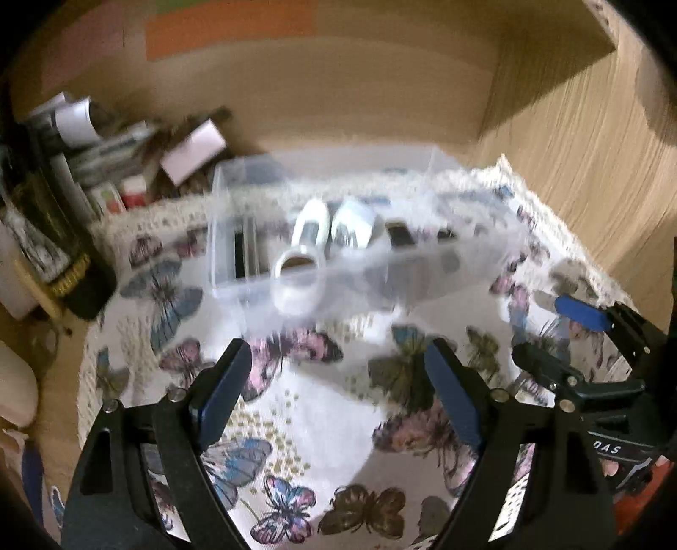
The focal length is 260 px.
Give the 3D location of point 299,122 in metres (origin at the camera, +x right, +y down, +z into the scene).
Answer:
(-0.053, -0.200, 0.301)

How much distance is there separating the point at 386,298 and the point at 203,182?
0.707 feet

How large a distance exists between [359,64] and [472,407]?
1.205 ft

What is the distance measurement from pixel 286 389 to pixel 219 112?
0.936 ft

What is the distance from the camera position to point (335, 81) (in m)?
0.269

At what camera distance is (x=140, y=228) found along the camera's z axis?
21.1 cm

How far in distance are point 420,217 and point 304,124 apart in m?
0.195

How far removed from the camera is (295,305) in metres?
0.162

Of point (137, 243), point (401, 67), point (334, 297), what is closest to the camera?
point (334, 297)

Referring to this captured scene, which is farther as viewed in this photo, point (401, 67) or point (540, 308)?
point (401, 67)

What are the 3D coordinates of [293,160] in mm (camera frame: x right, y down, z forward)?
(-46, -114, 242)

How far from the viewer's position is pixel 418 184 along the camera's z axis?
1.094ft

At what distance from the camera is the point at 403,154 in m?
0.274

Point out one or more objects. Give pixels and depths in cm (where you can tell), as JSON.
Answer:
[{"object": "butterfly cloth", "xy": [322, 423], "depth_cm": 15.0}, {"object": "clear plastic box", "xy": [347, 271]}]

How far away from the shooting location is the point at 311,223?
0.244 m

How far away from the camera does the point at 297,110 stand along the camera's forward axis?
0.944 ft

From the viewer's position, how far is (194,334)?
0.582 feet

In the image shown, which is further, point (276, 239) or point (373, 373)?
point (276, 239)
